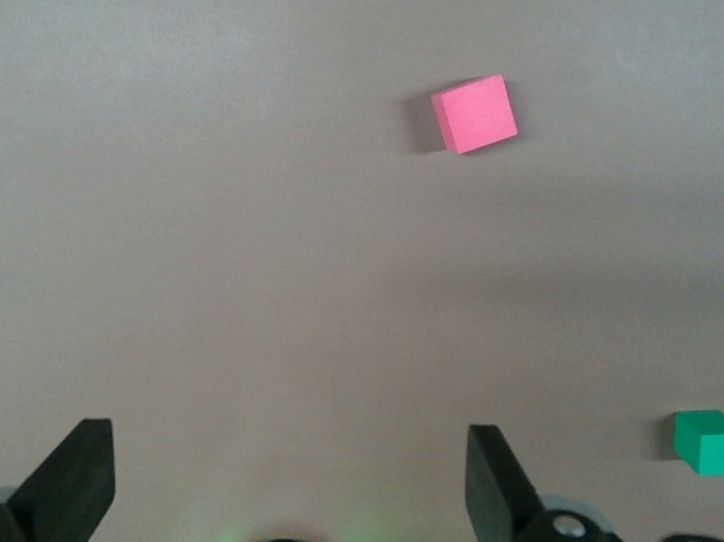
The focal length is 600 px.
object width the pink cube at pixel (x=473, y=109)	6.5 centimetres
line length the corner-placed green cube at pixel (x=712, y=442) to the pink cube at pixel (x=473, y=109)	44.7 centimetres
